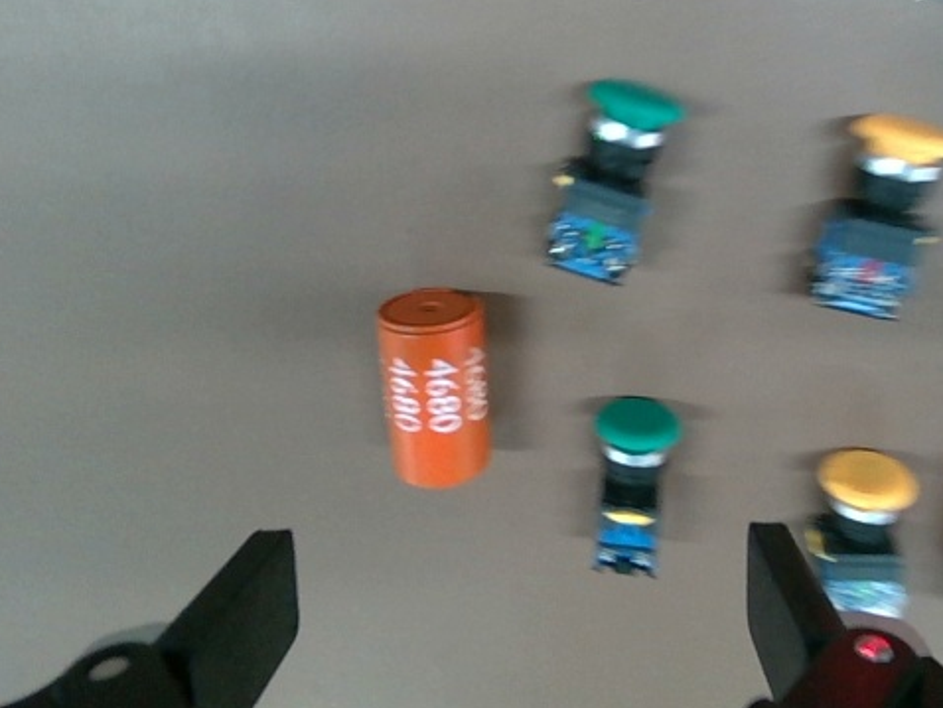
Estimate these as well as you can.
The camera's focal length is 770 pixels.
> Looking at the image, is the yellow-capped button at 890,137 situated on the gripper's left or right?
right
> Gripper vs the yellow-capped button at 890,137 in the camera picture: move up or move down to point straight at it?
up
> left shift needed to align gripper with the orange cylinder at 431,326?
yes
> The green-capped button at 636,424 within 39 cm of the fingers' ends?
yes
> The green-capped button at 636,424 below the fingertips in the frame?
no
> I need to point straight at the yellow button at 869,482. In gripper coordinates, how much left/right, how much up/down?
14.3 cm right, then 5.6 cm down
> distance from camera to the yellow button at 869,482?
approximately 34.4 cm
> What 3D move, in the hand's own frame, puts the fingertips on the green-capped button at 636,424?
3.8 cm right, then 3.1 cm down, then 18.1 cm forward
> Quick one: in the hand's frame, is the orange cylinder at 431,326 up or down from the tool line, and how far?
1.8 cm up
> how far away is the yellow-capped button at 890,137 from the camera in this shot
approximately 29.2 cm
